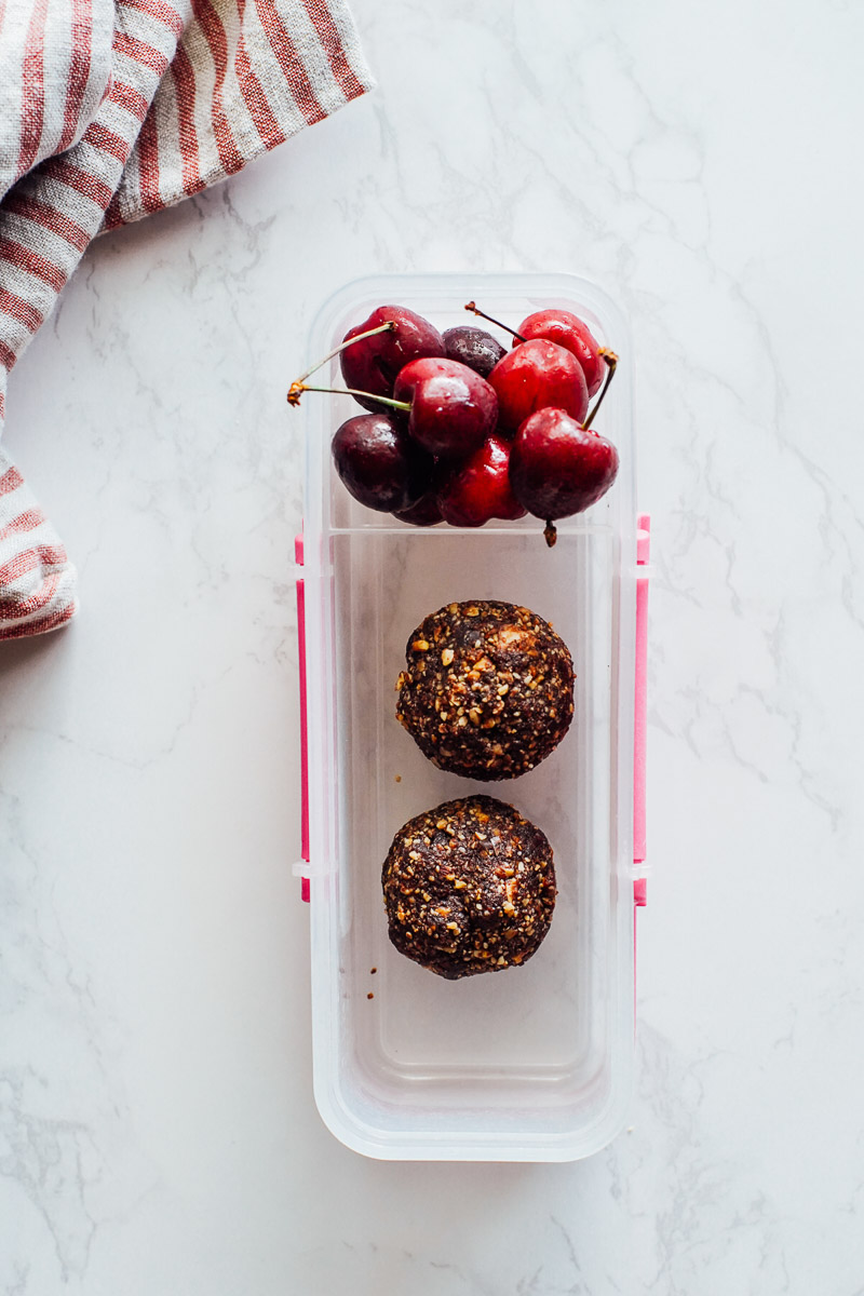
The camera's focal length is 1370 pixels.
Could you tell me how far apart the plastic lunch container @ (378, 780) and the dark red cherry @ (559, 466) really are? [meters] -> Approximately 0.105 meters
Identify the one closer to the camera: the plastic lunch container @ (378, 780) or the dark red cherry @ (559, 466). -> The dark red cherry
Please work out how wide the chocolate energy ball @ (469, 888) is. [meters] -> Approximately 0.041 meters
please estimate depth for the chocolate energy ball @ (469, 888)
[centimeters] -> Approximately 31.5 centimeters
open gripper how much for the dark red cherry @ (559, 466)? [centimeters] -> Approximately 2.3 centimeters
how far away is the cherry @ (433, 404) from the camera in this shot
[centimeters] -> Approximately 28.9 centimeters
